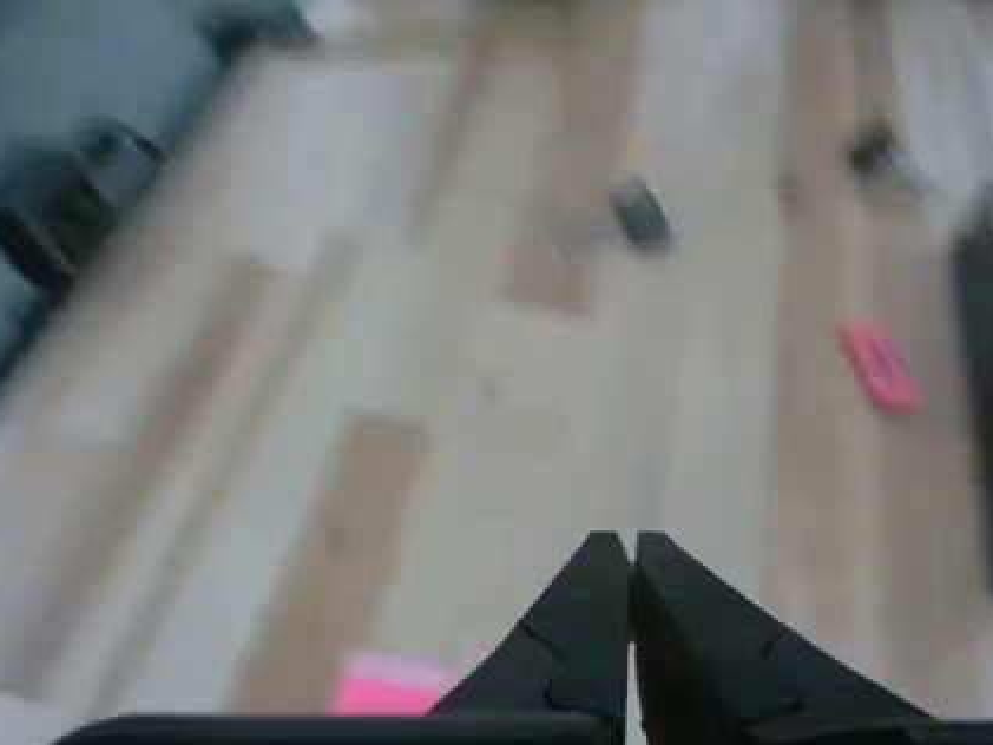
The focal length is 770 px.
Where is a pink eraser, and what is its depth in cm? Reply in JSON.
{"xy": [873, 354], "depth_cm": 35.3}
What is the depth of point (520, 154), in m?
0.43
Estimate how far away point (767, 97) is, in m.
0.47
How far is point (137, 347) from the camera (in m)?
0.34
